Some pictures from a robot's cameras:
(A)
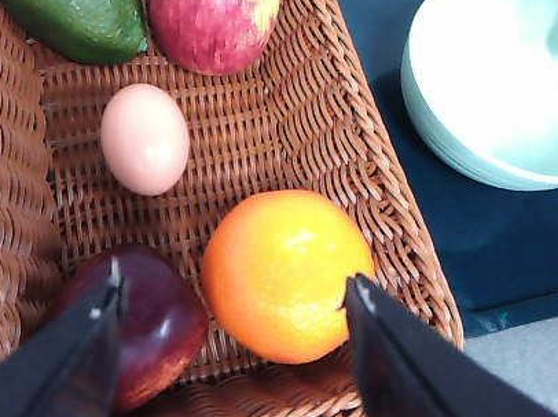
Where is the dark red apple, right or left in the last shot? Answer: Left
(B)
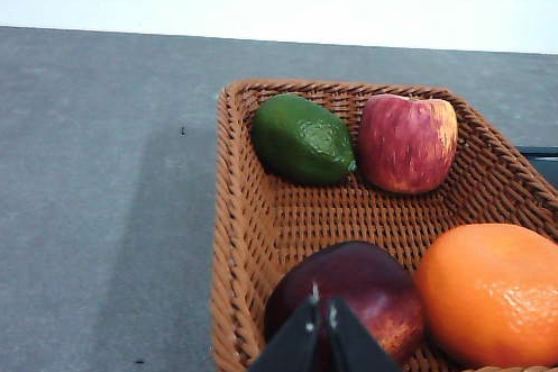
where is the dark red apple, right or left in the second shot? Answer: Right
